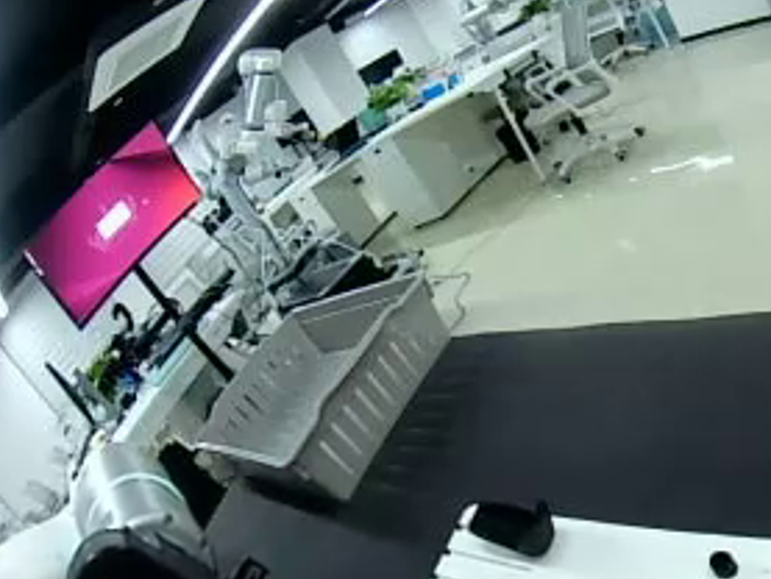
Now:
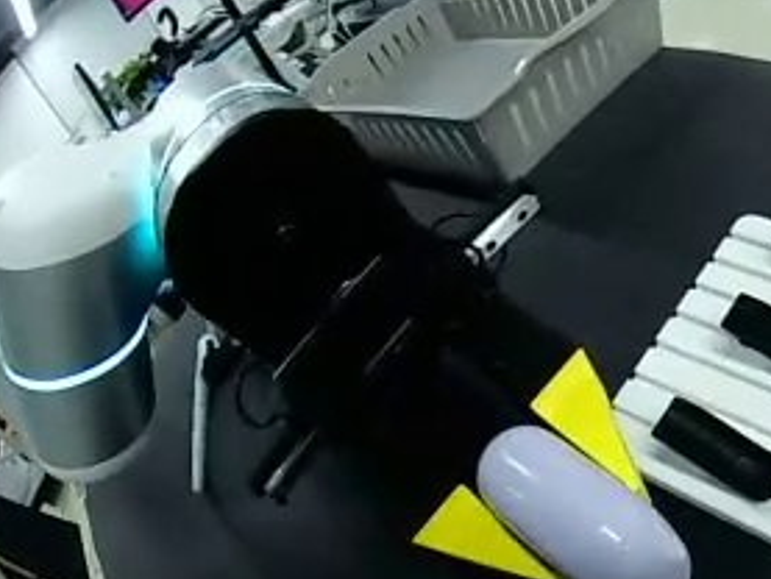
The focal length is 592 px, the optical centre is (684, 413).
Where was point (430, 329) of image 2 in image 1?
out of view
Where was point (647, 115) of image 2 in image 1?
[429, 417]
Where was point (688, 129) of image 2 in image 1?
[453, 425]
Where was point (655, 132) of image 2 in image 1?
[432, 434]
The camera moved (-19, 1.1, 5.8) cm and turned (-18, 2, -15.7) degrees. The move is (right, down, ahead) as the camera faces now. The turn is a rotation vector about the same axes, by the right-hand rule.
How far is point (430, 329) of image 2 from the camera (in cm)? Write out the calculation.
Same point in image 1: out of view, so can't triangulate
Estimated depth ≈ 16.7 cm
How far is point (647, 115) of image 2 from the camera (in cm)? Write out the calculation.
Same point in image 1: (429, 417)
Lens distortion: too large to triangulate
Estimated depth ≈ 39.8 cm
